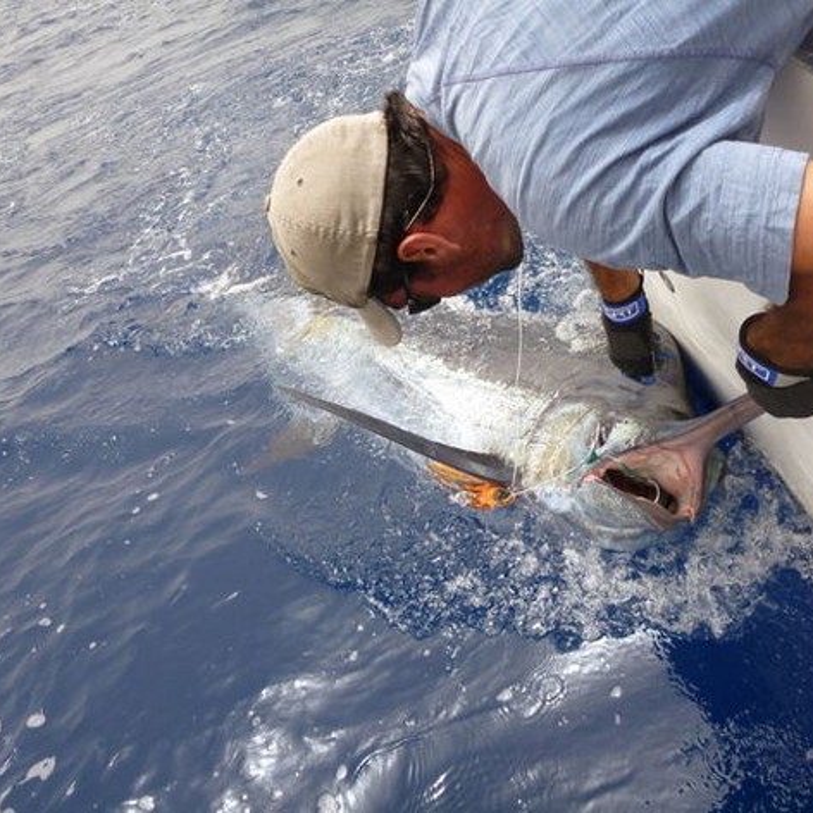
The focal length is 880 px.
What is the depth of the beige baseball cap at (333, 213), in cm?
89.0
